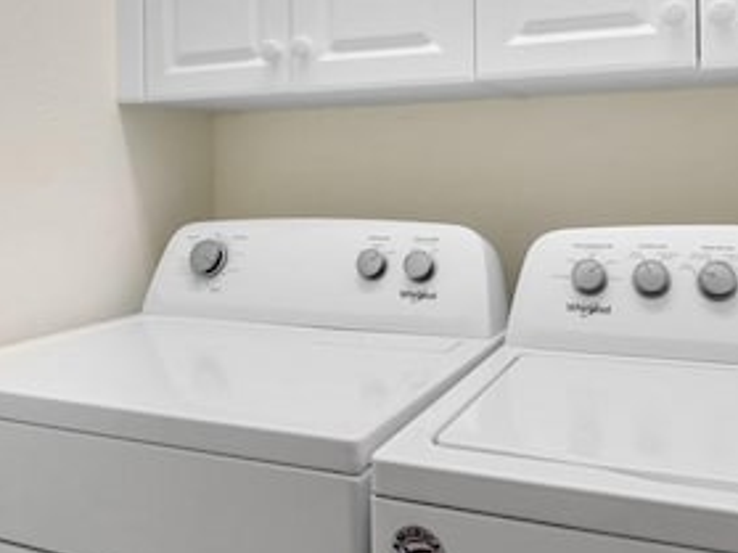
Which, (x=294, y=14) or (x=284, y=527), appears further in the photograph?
(x=294, y=14)

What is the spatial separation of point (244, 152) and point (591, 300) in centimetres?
91

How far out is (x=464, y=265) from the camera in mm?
1288

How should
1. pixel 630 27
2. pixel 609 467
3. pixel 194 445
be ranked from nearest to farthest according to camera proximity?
1. pixel 609 467
2. pixel 194 445
3. pixel 630 27

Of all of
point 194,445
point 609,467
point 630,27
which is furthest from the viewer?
point 630,27

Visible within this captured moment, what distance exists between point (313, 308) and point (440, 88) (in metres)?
0.45

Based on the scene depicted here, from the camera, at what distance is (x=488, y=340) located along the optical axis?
1.24 metres

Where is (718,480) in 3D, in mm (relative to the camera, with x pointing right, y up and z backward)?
(303, -173, -693)

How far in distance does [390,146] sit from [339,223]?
26 cm

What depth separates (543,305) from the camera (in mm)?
1205

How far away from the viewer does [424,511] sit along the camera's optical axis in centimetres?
74

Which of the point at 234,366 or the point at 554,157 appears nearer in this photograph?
the point at 234,366

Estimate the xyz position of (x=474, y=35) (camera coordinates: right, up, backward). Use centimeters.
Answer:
(17, 39, -119)

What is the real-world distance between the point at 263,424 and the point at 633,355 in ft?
1.89

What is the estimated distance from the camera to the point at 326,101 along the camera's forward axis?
1.55 metres

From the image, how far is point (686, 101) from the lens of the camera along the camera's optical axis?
1.36 meters

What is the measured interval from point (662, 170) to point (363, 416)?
0.83m

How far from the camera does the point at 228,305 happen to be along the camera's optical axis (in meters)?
1.45

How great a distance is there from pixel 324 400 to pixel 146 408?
201 mm

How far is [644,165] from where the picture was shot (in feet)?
4.60

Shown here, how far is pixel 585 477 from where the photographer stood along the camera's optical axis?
71cm

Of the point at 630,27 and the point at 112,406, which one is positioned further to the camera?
the point at 630,27

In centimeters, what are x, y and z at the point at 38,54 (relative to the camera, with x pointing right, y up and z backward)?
(-57, 38, -129)
